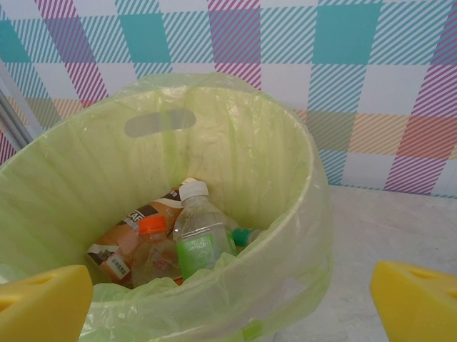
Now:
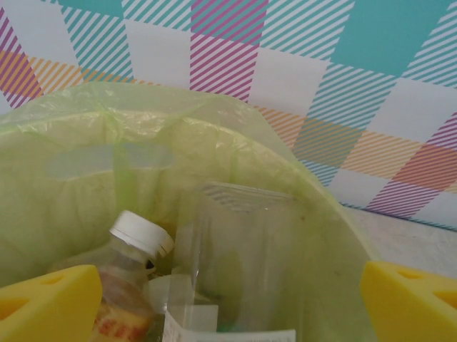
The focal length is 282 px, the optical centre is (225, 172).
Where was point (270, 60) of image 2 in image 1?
[270, 71]
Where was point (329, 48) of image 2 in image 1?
[309, 54]
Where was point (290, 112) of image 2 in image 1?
[294, 109]
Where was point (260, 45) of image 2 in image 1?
[261, 62]
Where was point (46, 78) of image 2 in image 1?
hidden
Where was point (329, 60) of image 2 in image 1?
[311, 62]
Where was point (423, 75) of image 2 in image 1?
[383, 59]
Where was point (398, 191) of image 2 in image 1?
[406, 166]
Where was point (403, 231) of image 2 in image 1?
[421, 203]
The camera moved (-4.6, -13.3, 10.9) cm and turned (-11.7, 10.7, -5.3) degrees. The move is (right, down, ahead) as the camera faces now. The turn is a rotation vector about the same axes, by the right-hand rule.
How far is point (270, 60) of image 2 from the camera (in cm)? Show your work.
In image 1: (270, 71)
Lens distortion: small
Without the rotation = (270, 71) rotated by (11.7, -10.7, 5.3) degrees = (231, 5)
Shift in y = 5 - 60 = -55 px
Pixels from centre = 5 - 172 = -167 px
Depth = (focal length × move down - pixels from centre × move ahead) / shift = (282 × (-13.3) - (-167) × 10.9) / (-55) = (-3750.6 - (-1820.3)) / (-55) = -1930.3 / (-55) = 35.1 cm
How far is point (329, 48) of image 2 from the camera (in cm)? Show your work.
In image 1: (309, 54)
Lens distortion: small
Without the rotation = (309, 54) rotated by (11.7, -10.7, 5.3) degrees = (274, -7)
Shift in x = 274 - 329 = -55 px
Pixels from centre = 274 - 225 = 49 px
Depth = (focal length × move right - pixels from centre × move ahead) / shift = (282 × (-4.6) - 49 × 10.9) / (-55) = (-1297.2 - 534.1) / (-55) = -1831.3 / (-55) = 33.3 cm
